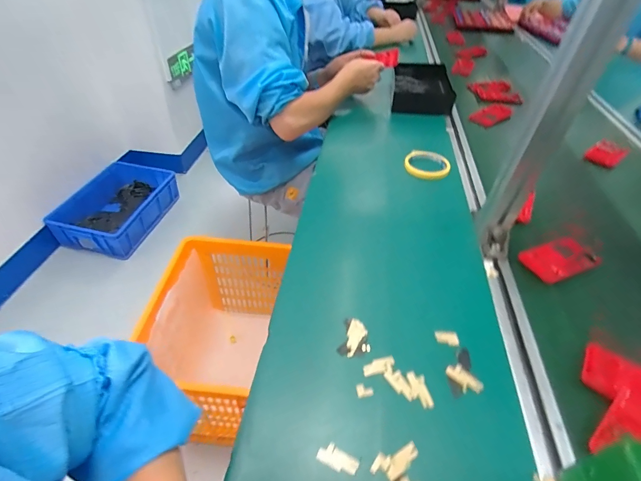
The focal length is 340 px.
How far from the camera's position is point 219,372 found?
1100 millimetres

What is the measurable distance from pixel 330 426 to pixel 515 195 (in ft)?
1.356

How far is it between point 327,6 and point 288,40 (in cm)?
60.5

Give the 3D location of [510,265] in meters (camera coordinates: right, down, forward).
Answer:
(0.292, 0.040, 0.539)

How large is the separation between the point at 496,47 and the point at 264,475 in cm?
160.6

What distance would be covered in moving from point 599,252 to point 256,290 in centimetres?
90.8

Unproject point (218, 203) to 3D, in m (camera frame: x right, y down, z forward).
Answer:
(-0.556, -0.198, 1.815)

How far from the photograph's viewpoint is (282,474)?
0.320m

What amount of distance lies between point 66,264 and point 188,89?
1040mm

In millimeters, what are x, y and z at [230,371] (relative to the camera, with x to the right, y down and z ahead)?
(-309, 445, 1120)

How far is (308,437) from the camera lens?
13.65 inches

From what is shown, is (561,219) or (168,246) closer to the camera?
(561,219)

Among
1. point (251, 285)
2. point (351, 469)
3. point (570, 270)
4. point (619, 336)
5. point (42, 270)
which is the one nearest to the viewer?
point (351, 469)

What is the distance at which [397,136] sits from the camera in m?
0.867

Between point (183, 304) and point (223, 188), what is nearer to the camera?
point (183, 304)

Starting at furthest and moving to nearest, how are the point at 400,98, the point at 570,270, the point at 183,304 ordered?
the point at 183,304, the point at 400,98, the point at 570,270

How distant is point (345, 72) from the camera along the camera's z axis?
877mm

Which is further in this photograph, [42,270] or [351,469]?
[42,270]

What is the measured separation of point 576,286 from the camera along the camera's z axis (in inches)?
19.99

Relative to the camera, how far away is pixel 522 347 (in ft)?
1.439

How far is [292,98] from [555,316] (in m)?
0.660

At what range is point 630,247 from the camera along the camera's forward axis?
1.937 feet

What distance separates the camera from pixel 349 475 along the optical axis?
0.324 m
